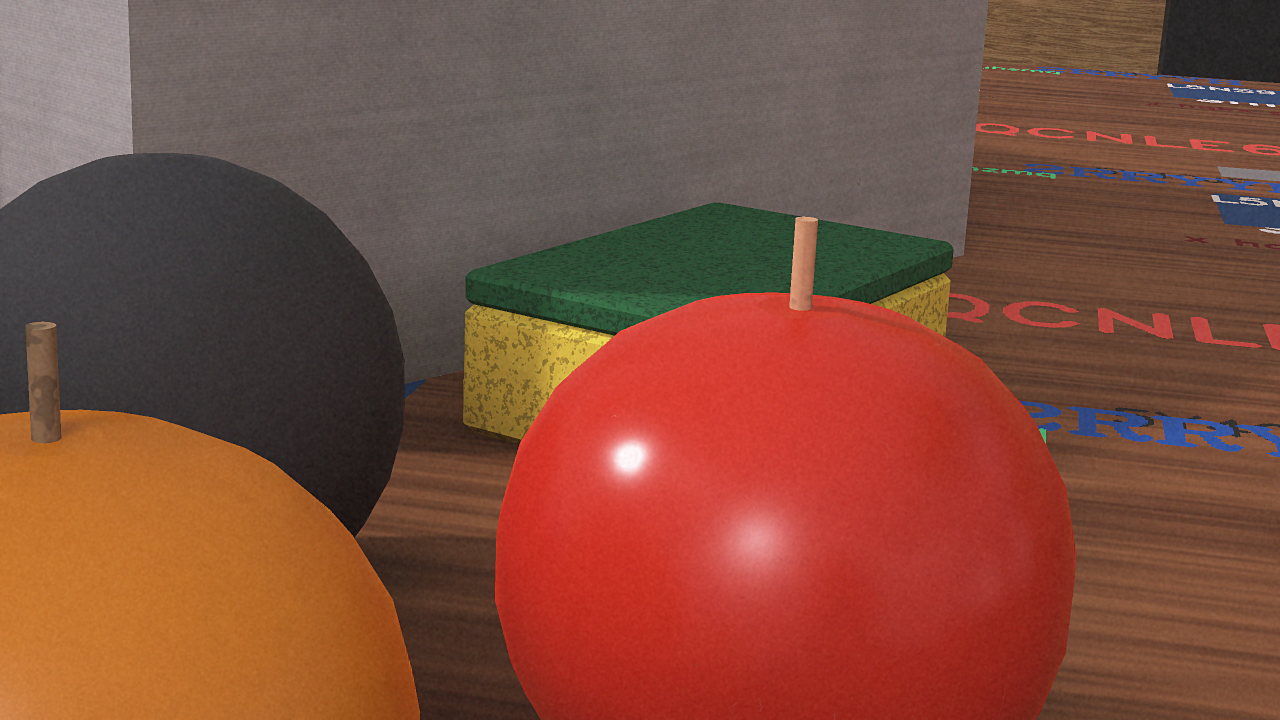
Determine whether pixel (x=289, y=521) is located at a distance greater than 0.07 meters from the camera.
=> yes
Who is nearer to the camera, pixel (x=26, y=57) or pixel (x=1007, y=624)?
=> pixel (x=1007, y=624)
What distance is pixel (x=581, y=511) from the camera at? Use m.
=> 0.19
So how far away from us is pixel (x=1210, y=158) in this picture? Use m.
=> 0.69
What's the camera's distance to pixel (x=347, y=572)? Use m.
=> 0.16
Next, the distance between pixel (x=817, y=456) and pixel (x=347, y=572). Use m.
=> 0.05
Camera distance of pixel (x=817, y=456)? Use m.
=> 0.19
